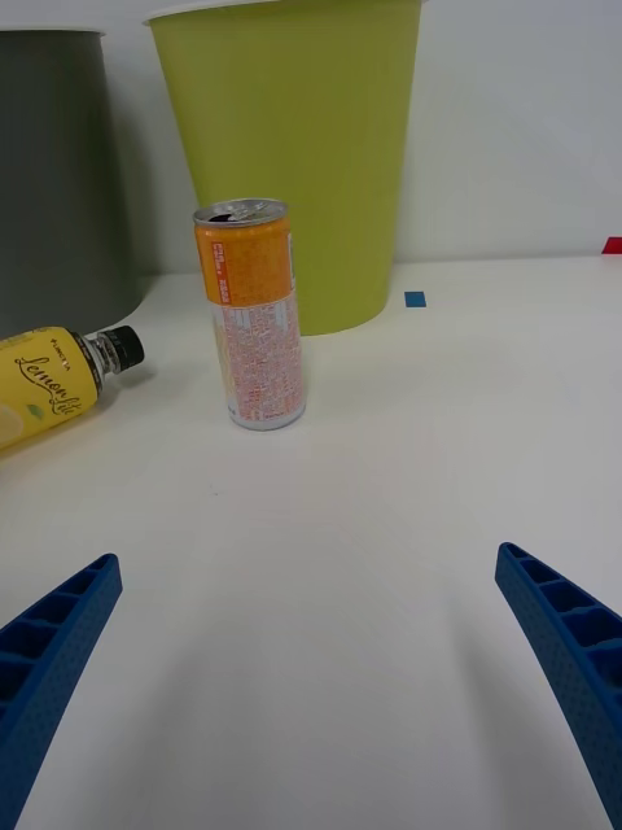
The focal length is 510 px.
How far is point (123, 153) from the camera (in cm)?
52.8
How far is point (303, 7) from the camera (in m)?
0.297
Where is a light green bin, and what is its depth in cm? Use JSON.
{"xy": [301, 143], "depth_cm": 34.5}
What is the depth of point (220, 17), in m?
0.303
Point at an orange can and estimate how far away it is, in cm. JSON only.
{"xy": [254, 315], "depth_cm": 28.3}
